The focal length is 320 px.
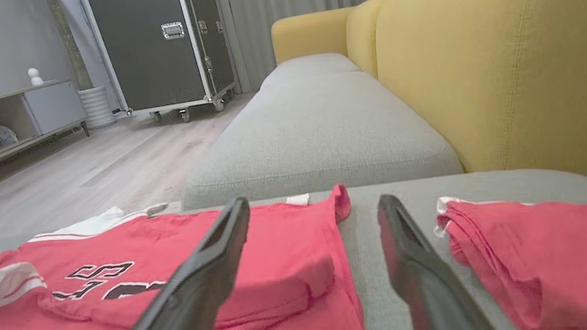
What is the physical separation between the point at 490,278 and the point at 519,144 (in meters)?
0.393

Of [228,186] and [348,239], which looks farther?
[228,186]

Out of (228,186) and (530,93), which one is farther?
(228,186)

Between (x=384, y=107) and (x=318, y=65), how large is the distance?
47.16 inches

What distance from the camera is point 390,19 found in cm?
115.9

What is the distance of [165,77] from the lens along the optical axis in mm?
2556

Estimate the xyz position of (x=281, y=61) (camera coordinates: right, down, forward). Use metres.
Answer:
(-0.099, -0.875, 2.751)

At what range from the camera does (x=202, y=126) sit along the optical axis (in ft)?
8.148

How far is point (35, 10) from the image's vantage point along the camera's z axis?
288.2cm

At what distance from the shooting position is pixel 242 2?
3371mm

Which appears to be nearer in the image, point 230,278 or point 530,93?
point 230,278

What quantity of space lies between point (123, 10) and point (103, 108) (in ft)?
3.584

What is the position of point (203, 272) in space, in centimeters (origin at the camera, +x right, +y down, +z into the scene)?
(-2.2, 2.6, 7.7)

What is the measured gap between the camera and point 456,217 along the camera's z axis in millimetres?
242

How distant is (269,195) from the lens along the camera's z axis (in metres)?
0.588

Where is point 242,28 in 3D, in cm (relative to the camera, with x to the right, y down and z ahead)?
(-54.0, -144.2, 346.5)

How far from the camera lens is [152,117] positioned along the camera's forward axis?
313.3 cm

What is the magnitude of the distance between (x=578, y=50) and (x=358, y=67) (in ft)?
4.887

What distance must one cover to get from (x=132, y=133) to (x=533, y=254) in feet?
9.463

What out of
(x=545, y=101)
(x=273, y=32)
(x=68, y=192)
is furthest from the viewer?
(x=273, y=32)

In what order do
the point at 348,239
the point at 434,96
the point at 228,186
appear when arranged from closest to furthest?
the point at 348,239
the point at 228,186
the point at 434,96

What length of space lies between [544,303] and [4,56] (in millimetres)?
3487

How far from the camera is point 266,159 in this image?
0.628m
